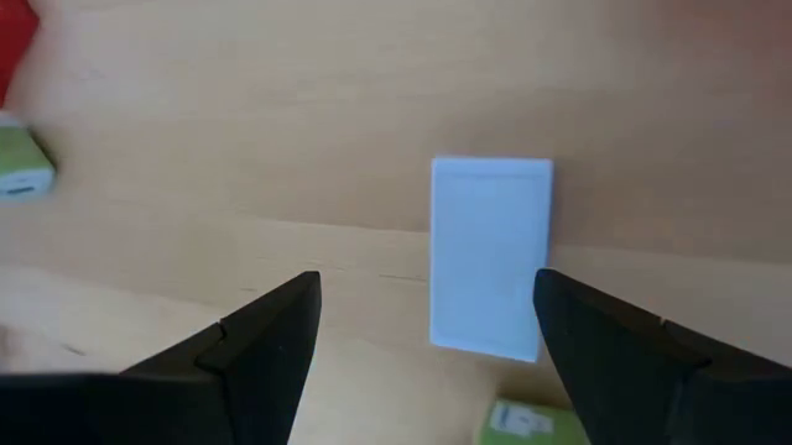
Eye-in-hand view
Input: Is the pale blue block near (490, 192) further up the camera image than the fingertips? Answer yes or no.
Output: Yes.
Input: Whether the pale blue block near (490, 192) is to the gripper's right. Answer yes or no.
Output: Yes
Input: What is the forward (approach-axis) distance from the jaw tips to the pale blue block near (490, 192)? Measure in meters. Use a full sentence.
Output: The approach depth from the fingertips to the pale blue block near (490, 192) is about 0.014 m.
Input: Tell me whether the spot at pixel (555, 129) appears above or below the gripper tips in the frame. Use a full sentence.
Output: The spot at pixel (555, 129) appears above the gripper tips in the frame.
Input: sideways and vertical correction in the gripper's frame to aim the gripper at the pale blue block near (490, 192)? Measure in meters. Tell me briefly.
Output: It's 0.017 m right and 0.023 m up.
